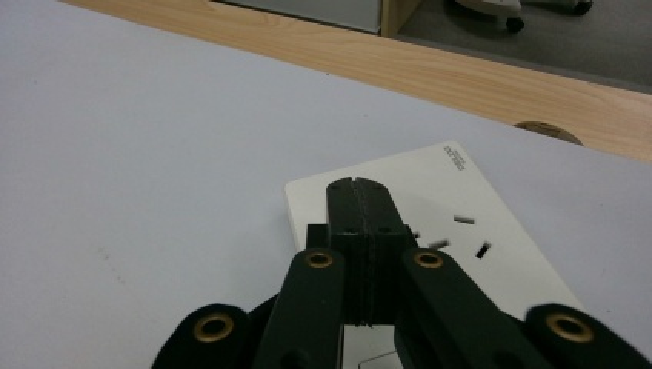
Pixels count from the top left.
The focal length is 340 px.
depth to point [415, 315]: 6.5 centimeters
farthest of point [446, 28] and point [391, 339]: Point [446, 28]
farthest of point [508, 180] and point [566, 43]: Point [566, 43]
